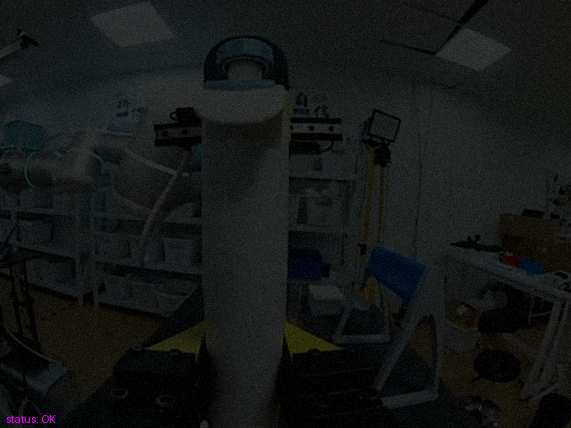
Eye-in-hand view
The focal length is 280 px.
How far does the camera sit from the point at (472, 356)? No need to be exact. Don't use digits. one hundred seventy-seven centimetres
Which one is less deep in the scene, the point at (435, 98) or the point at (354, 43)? the point at (354, 43)
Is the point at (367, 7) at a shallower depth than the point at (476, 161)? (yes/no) yes
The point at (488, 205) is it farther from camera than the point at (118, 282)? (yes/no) yes
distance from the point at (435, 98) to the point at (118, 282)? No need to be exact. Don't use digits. three hundred eighty-nine centimetres
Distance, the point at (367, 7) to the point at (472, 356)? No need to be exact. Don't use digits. two hundred eighty-eight centimetres
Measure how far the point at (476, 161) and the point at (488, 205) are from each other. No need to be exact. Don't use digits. fifty-four centimetres
